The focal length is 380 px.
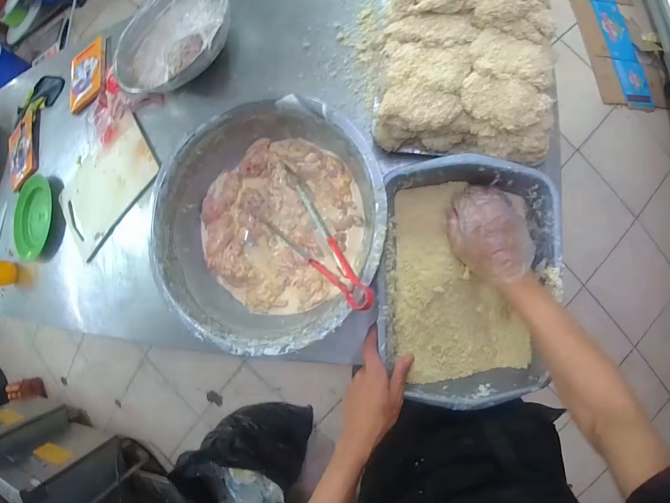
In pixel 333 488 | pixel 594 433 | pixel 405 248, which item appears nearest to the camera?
pixel 594 433

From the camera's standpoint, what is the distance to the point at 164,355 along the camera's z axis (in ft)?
4.974

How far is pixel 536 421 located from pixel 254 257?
0.523 m

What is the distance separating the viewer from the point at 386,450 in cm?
52.5

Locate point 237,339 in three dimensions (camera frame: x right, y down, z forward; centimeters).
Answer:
(-14.4, 12.2, 52.3)

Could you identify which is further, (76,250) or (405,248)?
(76,250)

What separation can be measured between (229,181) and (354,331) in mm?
339

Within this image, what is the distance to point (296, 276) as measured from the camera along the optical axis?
608mm

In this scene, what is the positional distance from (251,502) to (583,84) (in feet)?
6.664

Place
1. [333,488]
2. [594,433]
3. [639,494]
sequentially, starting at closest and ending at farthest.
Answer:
[639,494]
[594,433]
[333,488]

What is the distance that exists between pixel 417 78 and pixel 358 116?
16.8 cm

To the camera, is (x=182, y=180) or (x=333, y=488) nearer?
(x=333, y=488)

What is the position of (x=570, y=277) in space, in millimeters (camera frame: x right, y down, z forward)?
(916, 89, 1265)

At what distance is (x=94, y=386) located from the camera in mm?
1622

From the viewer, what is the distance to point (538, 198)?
1.609 feet

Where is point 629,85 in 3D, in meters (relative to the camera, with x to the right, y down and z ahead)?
(1.237, -0.783, 1.159)

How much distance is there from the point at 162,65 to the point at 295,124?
29.2 centimetres

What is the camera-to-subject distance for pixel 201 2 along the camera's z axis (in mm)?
571

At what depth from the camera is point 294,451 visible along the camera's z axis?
1.199 m

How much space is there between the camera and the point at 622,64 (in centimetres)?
117.5

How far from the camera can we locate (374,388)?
46.9 cm

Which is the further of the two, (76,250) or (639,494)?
(76,250)

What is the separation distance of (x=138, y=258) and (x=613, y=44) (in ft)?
6.470
